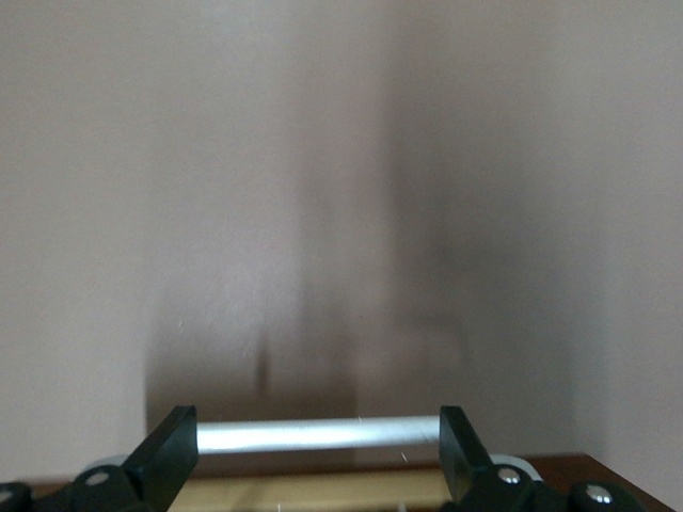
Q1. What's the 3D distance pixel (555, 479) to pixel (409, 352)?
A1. 12.9 cm

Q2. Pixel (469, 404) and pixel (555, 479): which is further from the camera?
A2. pixel (469, 404)

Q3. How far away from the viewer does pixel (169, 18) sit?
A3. 33.0 cm

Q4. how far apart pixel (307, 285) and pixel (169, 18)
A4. 24.3 cm

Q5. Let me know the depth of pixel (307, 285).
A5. 33.4 cm

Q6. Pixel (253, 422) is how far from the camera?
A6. 33.0 cm

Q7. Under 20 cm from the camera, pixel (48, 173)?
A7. no

